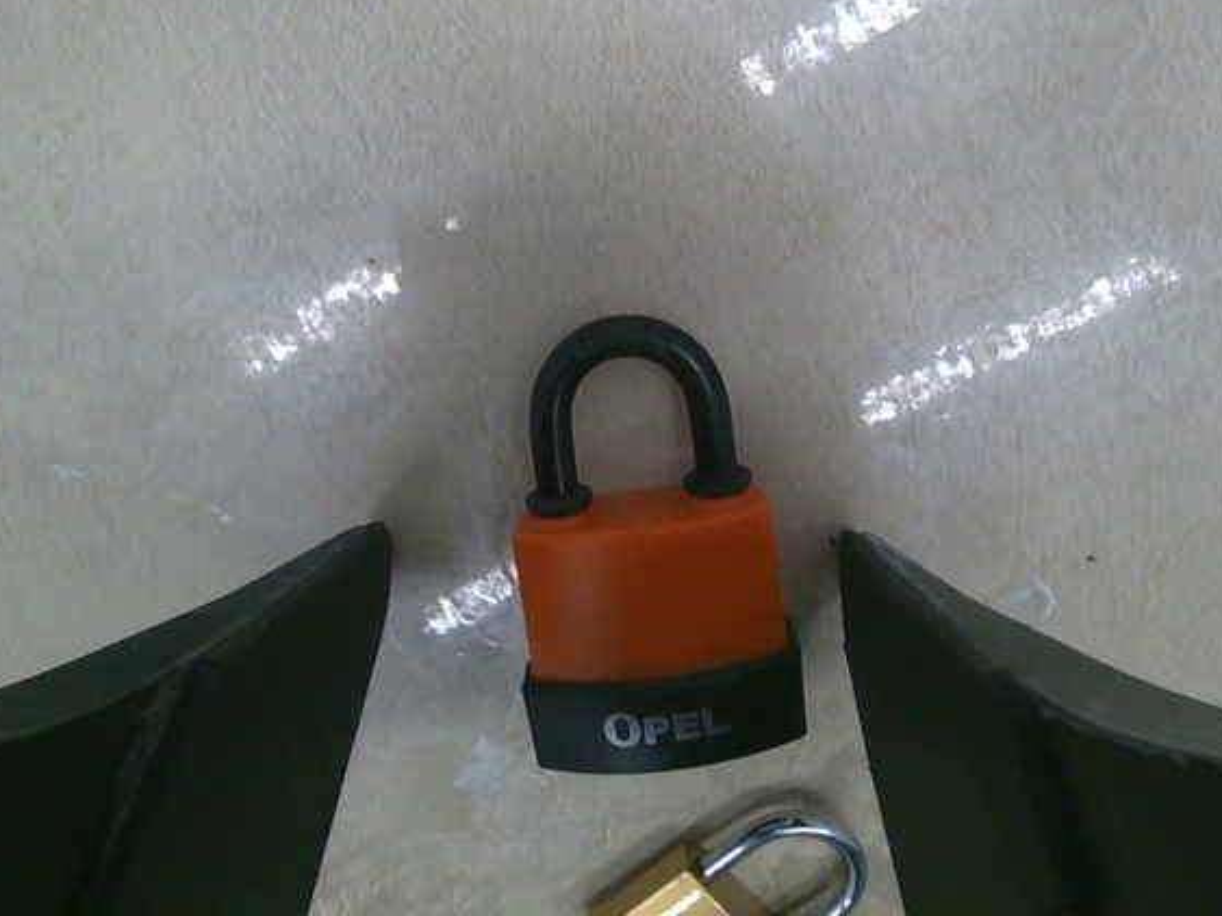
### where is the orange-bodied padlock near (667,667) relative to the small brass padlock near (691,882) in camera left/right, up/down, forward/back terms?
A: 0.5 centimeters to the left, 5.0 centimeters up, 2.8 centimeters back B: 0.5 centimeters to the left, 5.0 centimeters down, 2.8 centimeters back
A

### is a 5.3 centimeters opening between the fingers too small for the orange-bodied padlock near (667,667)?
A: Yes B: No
B

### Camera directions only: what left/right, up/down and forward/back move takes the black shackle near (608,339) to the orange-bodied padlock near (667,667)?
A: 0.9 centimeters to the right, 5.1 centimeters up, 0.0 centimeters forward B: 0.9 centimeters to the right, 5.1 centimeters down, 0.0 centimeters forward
B

